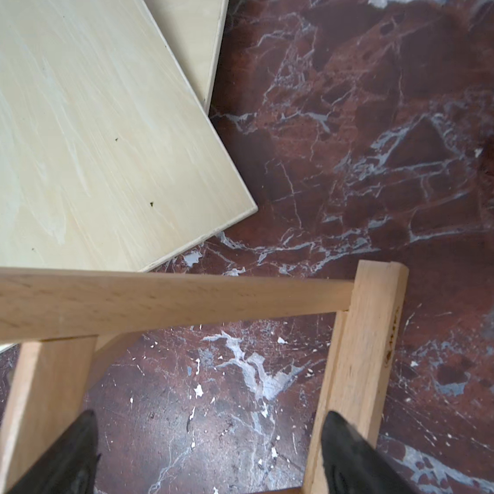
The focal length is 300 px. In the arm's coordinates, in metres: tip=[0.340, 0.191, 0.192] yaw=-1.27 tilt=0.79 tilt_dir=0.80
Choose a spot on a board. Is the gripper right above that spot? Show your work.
Board: at (30, 106)
Going straight down, the gripper lands at: (301, 360)
Gap right in the image ≈ -0.218 m
Gap up in the image ≈ 0.215 m
Image right, in the arm's axes = (cos(yaw), sin(yaw)) = (cos(-1.27), sin(-1.27)) = (0.296, -0.955)
Image up, in the arm's axes = (-sin(yaw), cos(yaw)) = (0.955, 0.296)
Move = gap right × image right + gap up × image up = -0.218 × (0.296, -0.955) + 0.215 × (0.955, 0.296) = (0.141, 0.272) m
Goal = tip + move = (0.340, 0.191) + (0.141, 0.272) = (0.481, 0.463) m
Distance to move = √(0.141² + 0.272²) = 0.306 m
Lined up (within 0.02 m)? 0.306 ≥ 0.02, so no
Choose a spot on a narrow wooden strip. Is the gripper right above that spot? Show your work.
Narrow wooden strip: at (362, 363)
Going straight down, the gripper lands at: (301, 360)
Gap right in the image ≈ 0.047 m
Gap up in the image ≈ 0.006 m
Image right, in the arm's axes = (cos(yaw), sin(yaw)) = (cos(-1.27), sin(-1.27)) = (0.296, -0.955)
Image up, in the arm's axes = (-sin(yaw), cos(yaw)) = (0.955, 0.296)
Move = gap right × image right + gap up × image up = 0.047 × (0.296, -0.955) + 0.006 × (0.955, 0.296) = (0.020, -0.043) m
Goal = tip + move = (0.340, 0.191) + (0.020, -0.043) = (0.360, 0.148) m
Distance to move = √(0.020² + (-0.043)²) = 0.047 m
Lined up (within 0.02 m)? 0.047 ≥ 0.02, so no
